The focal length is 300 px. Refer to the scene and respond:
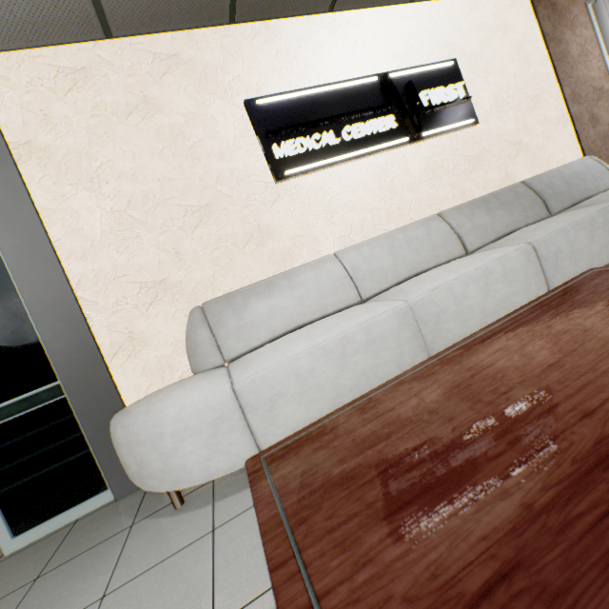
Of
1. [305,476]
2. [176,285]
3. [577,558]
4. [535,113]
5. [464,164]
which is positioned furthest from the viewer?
[535,113]

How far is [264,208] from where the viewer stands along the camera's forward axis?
2.67m

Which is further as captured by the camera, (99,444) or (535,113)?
(535,113)

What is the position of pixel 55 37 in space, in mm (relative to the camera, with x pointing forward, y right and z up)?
(2221, -1815, 1947)

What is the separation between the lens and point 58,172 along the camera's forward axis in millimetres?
2248

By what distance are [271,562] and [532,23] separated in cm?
588

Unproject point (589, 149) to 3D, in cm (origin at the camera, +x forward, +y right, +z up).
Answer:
(391, 366, 199)

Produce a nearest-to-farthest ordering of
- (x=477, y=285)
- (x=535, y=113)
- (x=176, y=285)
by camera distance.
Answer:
(x=477, y=285) → (x=176, y=285) → (x=535, y=113)

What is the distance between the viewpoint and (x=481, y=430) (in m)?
0.60

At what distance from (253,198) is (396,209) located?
1427 millimetres

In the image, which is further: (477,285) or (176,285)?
(176,285)

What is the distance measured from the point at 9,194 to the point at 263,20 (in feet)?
8.39

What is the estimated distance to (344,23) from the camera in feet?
9.91

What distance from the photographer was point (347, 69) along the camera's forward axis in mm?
2998

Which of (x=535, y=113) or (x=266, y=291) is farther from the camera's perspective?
(x=535, y=113)

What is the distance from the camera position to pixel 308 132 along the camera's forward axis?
2781 mm

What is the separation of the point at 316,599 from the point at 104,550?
1.94m

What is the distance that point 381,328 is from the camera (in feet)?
6.25

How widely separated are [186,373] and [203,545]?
1.25m

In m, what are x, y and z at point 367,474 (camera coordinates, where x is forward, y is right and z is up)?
(0.61, 0.13, -0.34)

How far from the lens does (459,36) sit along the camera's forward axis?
3.44 meters

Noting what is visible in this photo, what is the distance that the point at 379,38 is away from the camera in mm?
3125

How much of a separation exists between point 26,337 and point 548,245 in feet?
13.0
